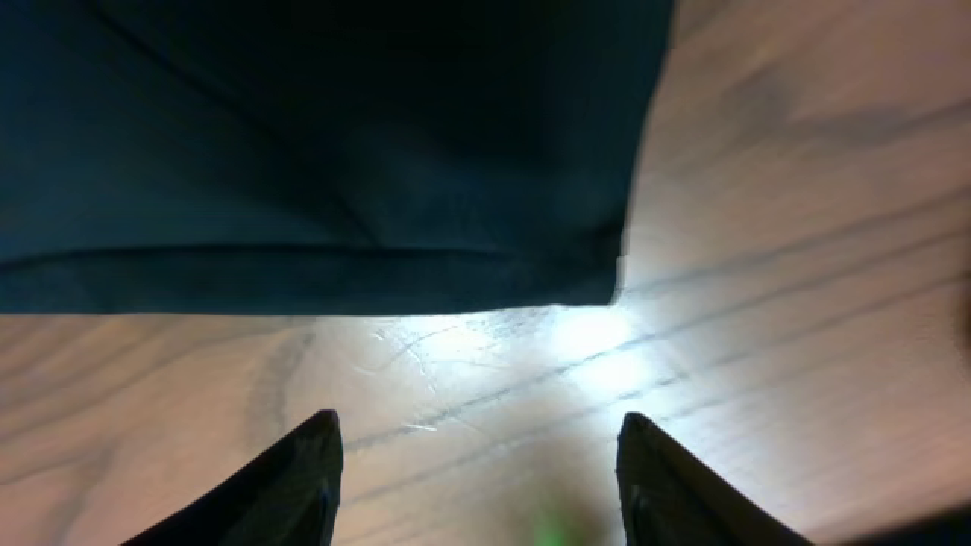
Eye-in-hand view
[request] Which way must you shift to be aligned with the dark garment at (x=298, y=156): left or right?
[reply] Left
[request] Report the distance the dark garment at (x=298, y=156) lies ahead of the fingertips along the gripper's heading.
[reply] 0.043 metres
[request] Say whether I should move up or down, in my camera's view, to point at the dark garment at (x=298, y=156).
[reply] Up
